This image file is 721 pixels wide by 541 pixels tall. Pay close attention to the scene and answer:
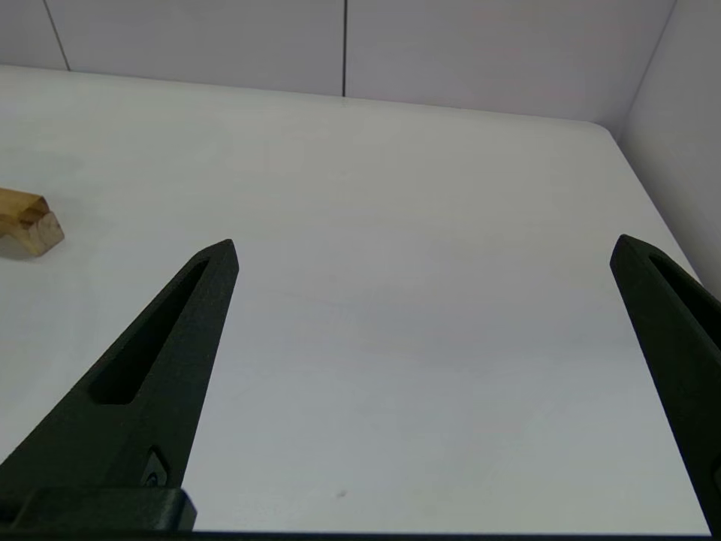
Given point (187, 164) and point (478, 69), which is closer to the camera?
point (187, 164)

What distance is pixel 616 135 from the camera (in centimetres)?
66.0

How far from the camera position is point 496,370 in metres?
0.329

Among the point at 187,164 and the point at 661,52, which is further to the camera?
the point at 661,52

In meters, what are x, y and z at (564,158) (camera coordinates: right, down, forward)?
(0.244, -0.133, 0.569)

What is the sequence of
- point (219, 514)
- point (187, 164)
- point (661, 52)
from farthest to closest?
1. point (661, 52)
2. point (187, 164)
3. point (219, 514)

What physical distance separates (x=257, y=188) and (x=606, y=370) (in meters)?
0.351

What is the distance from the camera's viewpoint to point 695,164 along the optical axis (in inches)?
18.92

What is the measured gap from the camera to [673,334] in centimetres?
9.4

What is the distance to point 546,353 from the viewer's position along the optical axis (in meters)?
0.342

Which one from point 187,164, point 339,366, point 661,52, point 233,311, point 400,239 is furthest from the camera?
point 661,52

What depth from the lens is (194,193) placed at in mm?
479

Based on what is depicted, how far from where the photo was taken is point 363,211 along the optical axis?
46.7cm

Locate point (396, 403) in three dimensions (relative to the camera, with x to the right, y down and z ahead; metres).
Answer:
(0.023, 0.084, 0.306)

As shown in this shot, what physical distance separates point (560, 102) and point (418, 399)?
1.656 ft

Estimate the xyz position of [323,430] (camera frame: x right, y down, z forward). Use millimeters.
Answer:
(-22, 96, 290)

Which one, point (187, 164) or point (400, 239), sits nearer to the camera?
point (400, 239)

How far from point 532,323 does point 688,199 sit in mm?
268

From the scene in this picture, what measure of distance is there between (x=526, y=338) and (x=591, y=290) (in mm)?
88

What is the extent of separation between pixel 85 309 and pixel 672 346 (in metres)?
0.371

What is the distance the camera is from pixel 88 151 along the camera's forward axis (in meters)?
0.530

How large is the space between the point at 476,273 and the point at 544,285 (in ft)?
0.185

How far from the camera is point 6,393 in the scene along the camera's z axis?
302 millimetres
